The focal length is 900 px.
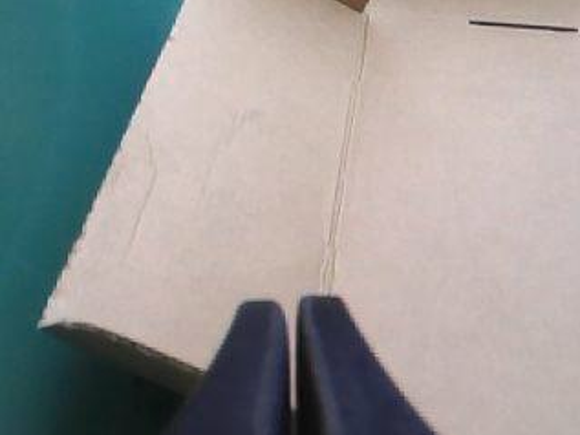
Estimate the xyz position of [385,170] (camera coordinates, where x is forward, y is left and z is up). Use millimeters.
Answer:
(416, -44, 22)

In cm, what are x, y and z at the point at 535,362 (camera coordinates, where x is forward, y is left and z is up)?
(34.6, -9.1, -5.4)

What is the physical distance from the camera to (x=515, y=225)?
0.393 metres

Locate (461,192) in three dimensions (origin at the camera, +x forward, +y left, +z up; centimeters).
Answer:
(40.7, -7.7, 1.1)

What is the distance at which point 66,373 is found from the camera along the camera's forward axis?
0.349 metres

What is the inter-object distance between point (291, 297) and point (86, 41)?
238 millimetres

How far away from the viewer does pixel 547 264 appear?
0.378 m

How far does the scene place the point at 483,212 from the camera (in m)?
0.398

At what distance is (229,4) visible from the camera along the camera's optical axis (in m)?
0.434

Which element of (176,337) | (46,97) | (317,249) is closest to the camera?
(176,337)

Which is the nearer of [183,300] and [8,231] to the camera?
[183,300]

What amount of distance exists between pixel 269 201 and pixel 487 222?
0.097 metres

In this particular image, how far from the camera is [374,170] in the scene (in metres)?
0.416

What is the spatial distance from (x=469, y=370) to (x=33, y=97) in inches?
10.43

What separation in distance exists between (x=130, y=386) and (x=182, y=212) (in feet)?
0.220

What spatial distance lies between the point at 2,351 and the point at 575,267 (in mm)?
230

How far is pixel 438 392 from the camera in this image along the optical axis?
0.337m

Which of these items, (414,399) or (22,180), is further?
(22,180)

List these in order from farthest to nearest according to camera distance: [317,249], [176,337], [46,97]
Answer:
1. [46,97]
2. [317,249]
3. [176,337]

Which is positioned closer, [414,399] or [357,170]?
[414,399]

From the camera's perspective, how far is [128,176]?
1.095ft

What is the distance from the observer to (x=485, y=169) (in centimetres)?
41.8

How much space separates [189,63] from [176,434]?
0.319 meters
